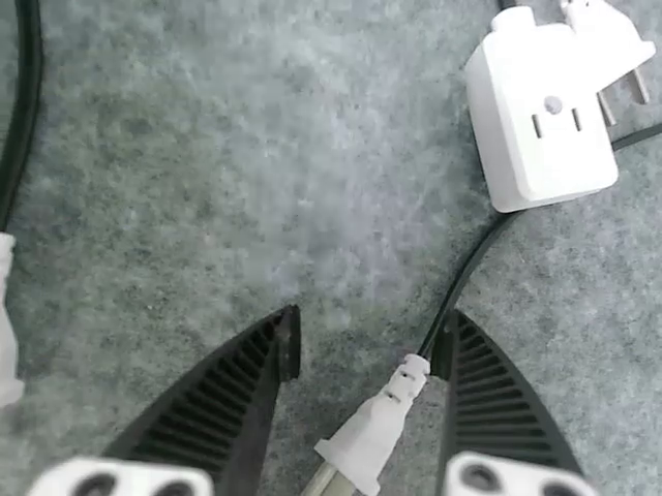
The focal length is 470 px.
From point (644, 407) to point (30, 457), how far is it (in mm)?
187

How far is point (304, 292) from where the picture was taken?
0.133 m

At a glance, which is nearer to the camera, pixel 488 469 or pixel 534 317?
pixel 488 469

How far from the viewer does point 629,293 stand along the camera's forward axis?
162 millimetres

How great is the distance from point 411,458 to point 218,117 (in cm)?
11.3

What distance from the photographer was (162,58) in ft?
0.412

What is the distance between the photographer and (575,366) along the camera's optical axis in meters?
0.155

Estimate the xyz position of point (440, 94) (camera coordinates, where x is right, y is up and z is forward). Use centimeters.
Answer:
(3.1, 4.8, 14.6)

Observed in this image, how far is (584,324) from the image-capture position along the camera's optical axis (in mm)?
156

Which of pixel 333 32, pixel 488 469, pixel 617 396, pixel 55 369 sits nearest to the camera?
pixel 488 469

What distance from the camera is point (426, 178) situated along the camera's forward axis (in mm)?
144

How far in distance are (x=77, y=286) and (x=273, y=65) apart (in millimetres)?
79

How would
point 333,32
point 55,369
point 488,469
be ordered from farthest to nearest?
point 333,32, point 55,369, point 488,469

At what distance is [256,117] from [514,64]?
73 millimetres

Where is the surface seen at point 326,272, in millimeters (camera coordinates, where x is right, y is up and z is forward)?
(-4, -7, 134)

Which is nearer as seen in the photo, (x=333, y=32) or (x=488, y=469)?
(x=488, y=469)

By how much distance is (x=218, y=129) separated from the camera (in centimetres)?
12.9

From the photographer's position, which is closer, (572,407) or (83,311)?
(83,311)

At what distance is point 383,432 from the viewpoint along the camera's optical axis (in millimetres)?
120

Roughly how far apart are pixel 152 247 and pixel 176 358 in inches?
1.18

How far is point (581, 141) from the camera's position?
129 millimetres

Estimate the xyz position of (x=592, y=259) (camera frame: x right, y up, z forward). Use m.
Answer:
(0.085, -0.004, 0.158)

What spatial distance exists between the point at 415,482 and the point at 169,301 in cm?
8.9
